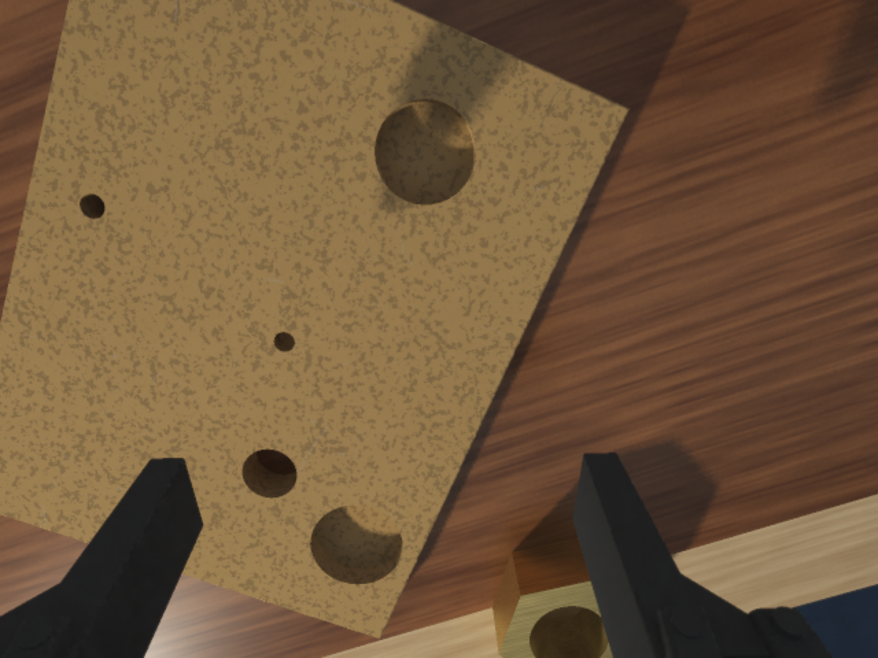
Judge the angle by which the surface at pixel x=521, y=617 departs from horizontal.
1 deg
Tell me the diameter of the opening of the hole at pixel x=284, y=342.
6 millimetres
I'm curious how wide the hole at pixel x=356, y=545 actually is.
28 millimetres
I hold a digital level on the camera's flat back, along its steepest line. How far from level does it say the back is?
15 deg
